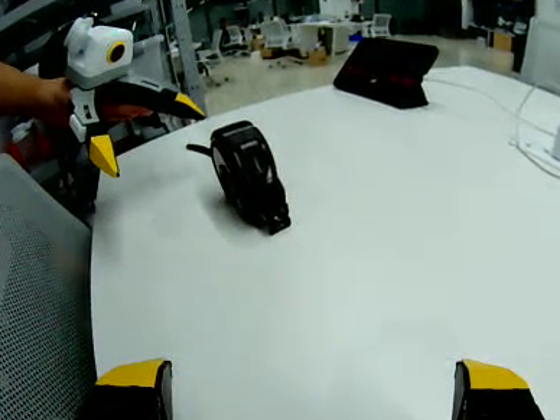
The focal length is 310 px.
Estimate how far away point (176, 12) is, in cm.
74.3
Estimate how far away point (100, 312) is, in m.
0.210
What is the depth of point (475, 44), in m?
4.328
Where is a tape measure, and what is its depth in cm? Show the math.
Location: (248, 172)
Opposite edges: (217, 130), (287, 227)
Size in pixels = sqrt((287 - 217)^2 + (227 - 130)^2) = 120 px
True size: about 11.1 cm
Distance = focal length * true size / size in pixels = 310 * 11.1 / 120 = 28.7 cm
